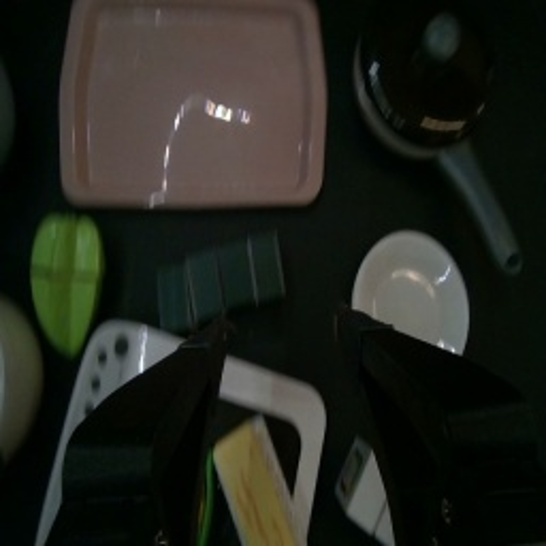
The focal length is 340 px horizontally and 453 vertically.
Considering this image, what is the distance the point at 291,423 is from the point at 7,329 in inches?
7.97

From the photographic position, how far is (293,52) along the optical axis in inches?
12.23

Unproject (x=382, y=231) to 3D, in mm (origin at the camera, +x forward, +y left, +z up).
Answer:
(298, -97, 30)

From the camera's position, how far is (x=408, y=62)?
264 millimetres

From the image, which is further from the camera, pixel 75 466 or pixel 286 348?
pixel 286 348

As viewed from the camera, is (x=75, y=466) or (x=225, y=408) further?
(x=225, y=408)

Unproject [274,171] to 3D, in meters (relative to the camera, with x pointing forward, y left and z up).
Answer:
(0.298, 0.000, 0.069)

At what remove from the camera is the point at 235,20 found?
0.312 m

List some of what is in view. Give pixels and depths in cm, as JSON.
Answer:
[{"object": "white frame tray", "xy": [148, 348], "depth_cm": 23.8}]

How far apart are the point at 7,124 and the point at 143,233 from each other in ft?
0.377

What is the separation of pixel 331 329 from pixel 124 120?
0.757ft

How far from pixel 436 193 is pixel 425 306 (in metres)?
0.083

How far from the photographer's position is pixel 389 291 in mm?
277

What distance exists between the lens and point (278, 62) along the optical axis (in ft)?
1.015

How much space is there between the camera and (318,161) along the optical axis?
11.63 inches

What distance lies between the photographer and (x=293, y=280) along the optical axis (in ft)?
0.956

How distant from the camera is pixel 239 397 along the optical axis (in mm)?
240
